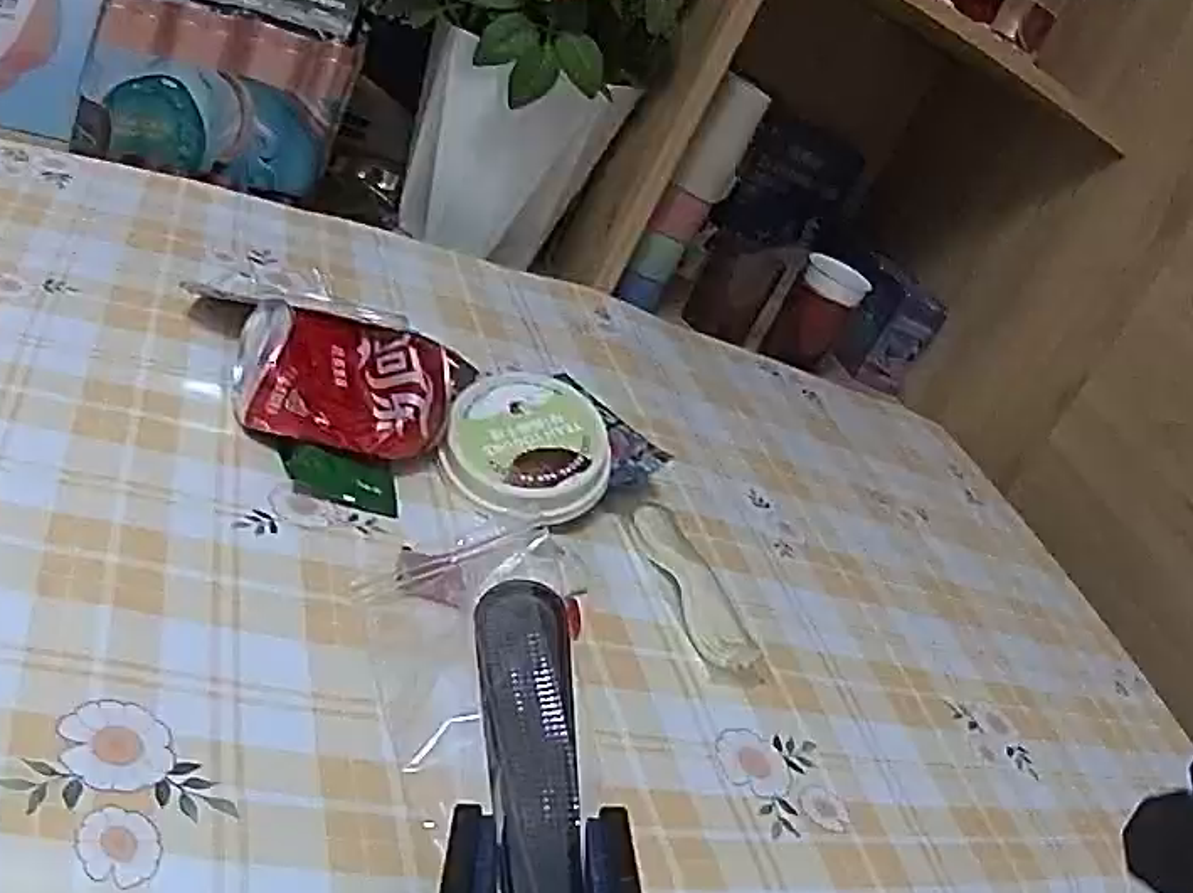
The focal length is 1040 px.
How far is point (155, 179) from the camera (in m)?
0.666
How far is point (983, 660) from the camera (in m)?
0.625
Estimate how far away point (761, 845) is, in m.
0.407
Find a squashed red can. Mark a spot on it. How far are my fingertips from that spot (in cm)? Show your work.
Where the fingertips would meet: at (531, 838), depth ≈ 13.1 cm
Squashed red can: at (330, 379), depth ≈ 48.2 cm
Forward = object depth − fingertip depth = 48.2 − 13.1 = 35.1 cm
Right of the fingertips ≈ -9.6 cm
Down from the fingertips ≈ -12.5 cm
Straight-line distance = √(forward² + right² + down²) = √(35.1² + (-9.6)² + (-12.5)²) = 38.5 cm
